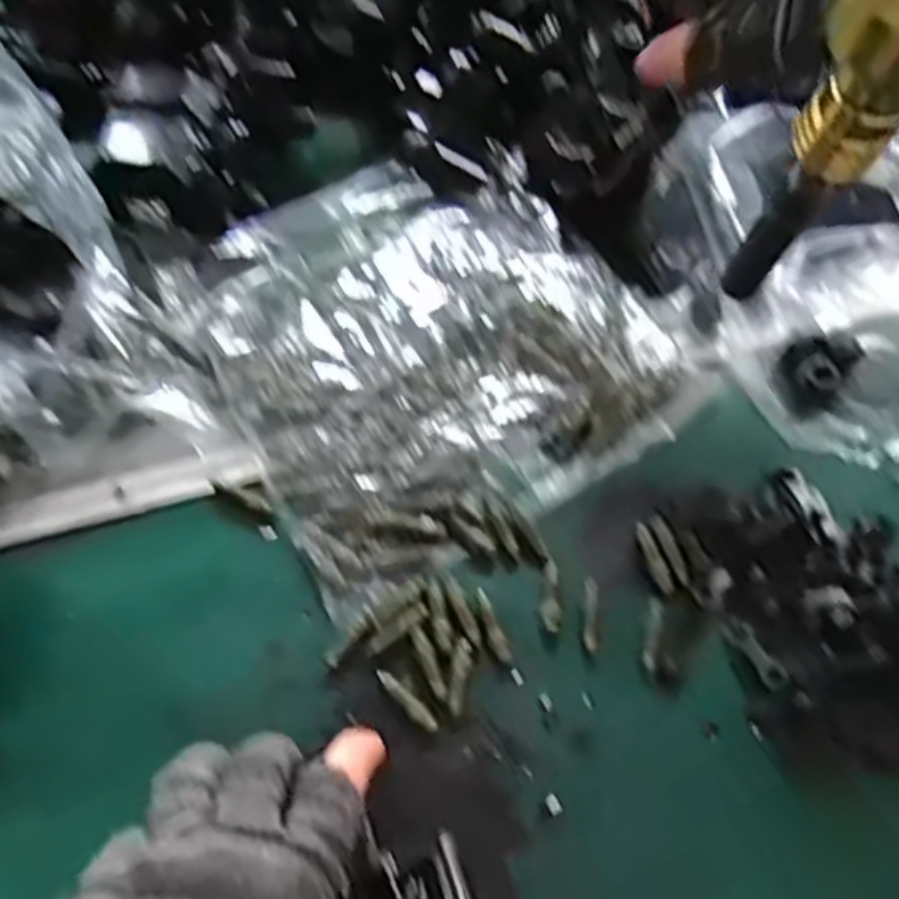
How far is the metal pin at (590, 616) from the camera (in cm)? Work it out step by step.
Opposite edges: (591, 576), (591, 655)
True size: about 3.2 cm
Size in the image = 655 - 576 = 79 px
Focal length: about 910 px
Depth = focal length * true size / size in the image = 910 * 3.2 / 79 = 36.9 cm
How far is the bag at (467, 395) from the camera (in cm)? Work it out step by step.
Opposite edges: (302, 553), (683, 333)
True size: about 20.0 cm
Size in the image = sqrt((683 - 302)^2 + (553 - 333)^2) = 440 px
Depth = focal length * true size / size in the image = 910 * 20.0 / 440 = 41.4 cm
